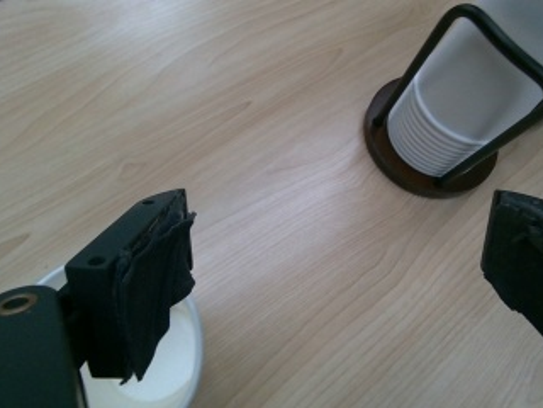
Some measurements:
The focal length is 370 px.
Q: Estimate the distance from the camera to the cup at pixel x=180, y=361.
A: 0.223 meters
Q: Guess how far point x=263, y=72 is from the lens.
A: 0.307 meters
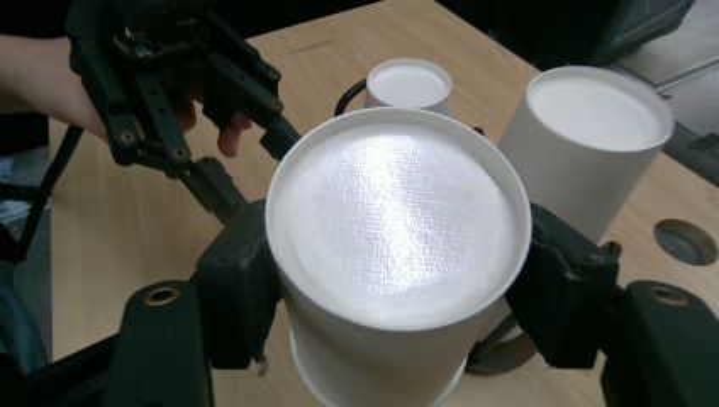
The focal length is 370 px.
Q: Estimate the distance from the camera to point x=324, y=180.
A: 0.086 meters
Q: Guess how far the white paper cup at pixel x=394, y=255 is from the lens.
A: 0.076 meters
